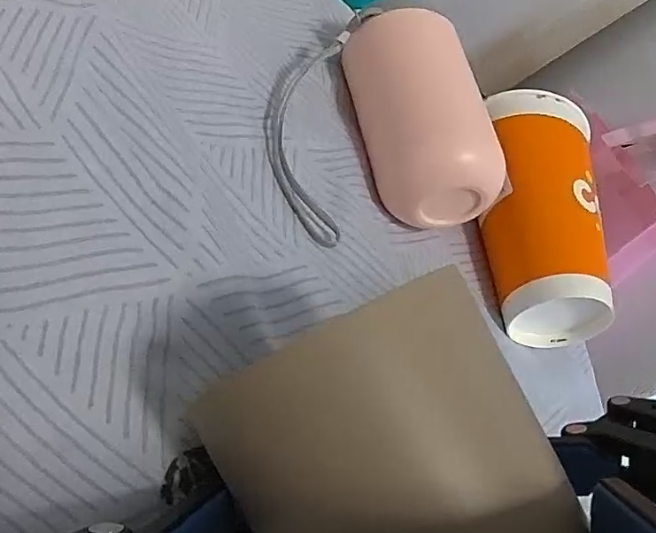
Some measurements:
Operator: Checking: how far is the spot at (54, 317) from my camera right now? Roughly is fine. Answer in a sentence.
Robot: The distance between the lens and the spot at (54, 317) is 15cm.
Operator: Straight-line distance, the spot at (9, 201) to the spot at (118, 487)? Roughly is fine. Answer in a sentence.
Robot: Between the spot at (9, 201) and the spot at (118, 487), the distance is 8cm.
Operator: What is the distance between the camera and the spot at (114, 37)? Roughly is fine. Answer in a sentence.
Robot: Measured from the camera, the spot at (114, 37) is 22cm away.
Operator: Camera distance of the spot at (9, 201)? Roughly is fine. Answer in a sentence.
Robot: From where the picture was taken, the spot at (9, 201) is about 16cm away.
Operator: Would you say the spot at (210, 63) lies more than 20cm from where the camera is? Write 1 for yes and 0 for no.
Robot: 1
